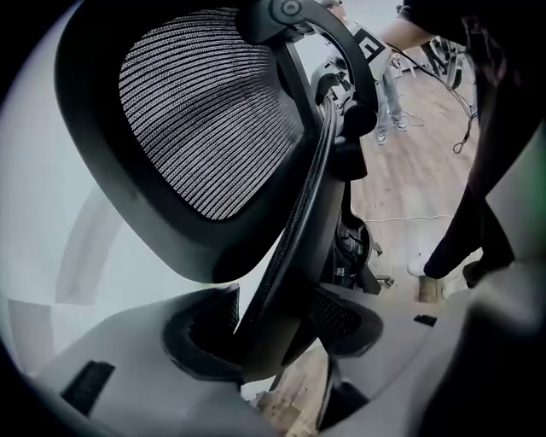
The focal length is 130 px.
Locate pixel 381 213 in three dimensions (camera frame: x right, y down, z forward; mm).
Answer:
(897, -40, 891)

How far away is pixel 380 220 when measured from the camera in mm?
882

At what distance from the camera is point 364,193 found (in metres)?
1.07

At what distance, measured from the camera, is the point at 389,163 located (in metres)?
1.00

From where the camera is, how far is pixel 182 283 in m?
0.56

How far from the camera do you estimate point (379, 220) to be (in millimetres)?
892

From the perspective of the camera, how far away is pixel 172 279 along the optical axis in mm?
551

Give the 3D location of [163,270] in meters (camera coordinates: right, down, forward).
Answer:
(-0.587, 0.274, 0.531)

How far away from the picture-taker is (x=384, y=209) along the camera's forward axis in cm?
88.4

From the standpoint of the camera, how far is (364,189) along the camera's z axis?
1082 millimetres

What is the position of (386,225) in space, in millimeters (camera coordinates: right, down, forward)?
(895, 57, 840)

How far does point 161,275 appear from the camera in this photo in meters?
0.52
